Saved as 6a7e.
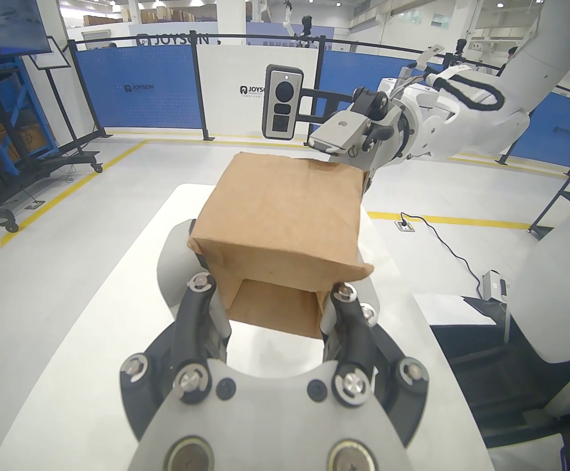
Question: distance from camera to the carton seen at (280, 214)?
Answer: 0.10 m

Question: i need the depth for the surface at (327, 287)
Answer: 0.10 m

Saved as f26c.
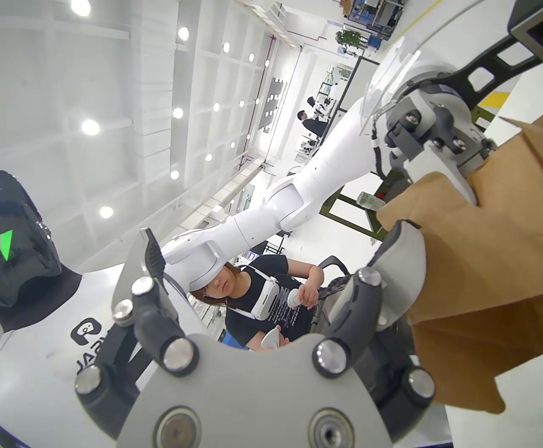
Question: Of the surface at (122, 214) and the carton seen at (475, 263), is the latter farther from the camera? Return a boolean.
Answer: false

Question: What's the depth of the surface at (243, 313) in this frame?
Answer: 0.84 m

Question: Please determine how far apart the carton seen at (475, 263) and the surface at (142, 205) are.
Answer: 5.15 m

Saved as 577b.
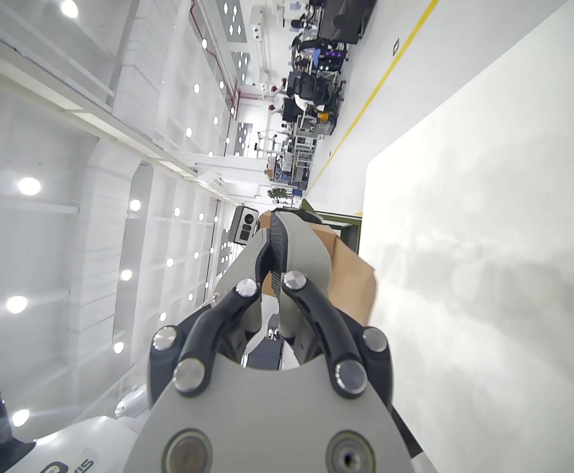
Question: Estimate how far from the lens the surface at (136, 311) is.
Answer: 4.12 m

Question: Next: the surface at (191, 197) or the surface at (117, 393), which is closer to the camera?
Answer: the surface at (117, 393)

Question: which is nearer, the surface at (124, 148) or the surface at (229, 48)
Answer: the surface at (124, 148)

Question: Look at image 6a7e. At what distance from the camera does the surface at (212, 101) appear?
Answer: 2.64 m

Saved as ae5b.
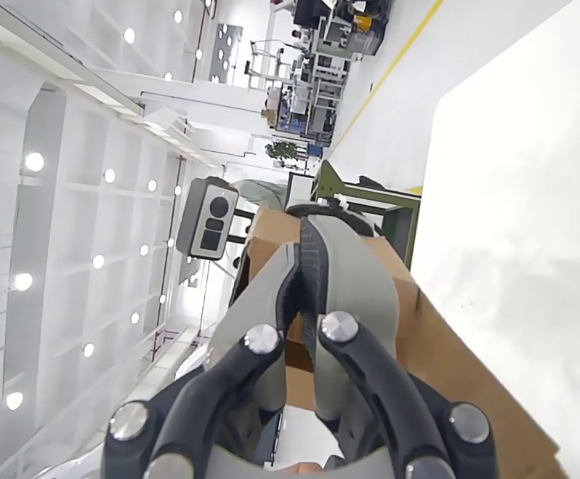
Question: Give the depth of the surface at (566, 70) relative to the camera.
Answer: 0.31 m

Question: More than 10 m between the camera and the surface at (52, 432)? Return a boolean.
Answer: false

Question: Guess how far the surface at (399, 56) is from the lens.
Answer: 2.40 m

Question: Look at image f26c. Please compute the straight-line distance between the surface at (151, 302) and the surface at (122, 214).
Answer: 4.96 m

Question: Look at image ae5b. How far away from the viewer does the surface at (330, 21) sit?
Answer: 2.81 m

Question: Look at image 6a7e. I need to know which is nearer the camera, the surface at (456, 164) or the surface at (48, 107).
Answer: the surface at (48, 107)

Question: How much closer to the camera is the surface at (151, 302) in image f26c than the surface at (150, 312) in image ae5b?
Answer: 6.09 m

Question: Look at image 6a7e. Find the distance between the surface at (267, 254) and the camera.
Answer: 0.09 m

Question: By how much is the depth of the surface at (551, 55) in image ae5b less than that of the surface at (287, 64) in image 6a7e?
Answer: 2.01 m

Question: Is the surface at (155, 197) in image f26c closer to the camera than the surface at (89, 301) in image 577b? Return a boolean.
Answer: false

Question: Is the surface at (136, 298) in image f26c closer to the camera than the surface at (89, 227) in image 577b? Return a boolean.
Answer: true

